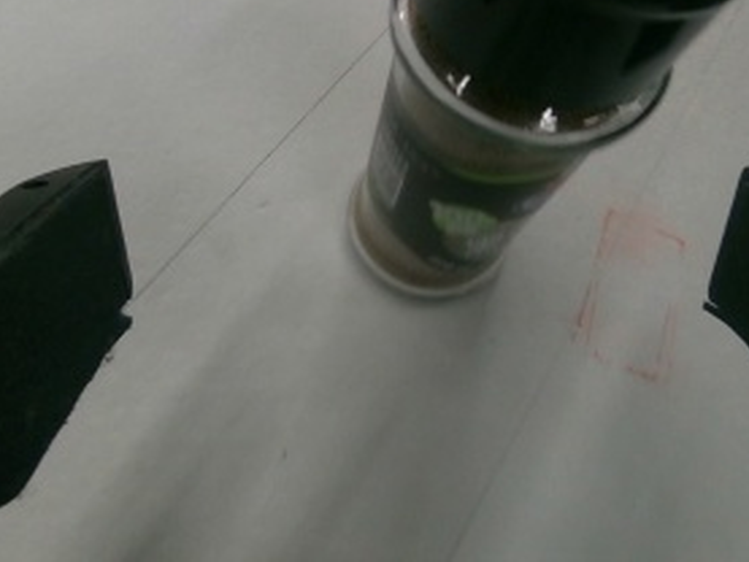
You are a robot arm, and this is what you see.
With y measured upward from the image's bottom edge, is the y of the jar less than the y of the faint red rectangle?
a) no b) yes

a

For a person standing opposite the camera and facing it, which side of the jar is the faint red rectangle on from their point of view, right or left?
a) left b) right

a

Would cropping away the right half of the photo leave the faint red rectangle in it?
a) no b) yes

a

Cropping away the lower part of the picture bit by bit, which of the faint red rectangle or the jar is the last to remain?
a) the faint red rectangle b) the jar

b

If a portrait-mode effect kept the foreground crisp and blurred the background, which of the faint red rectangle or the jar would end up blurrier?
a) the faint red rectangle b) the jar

a

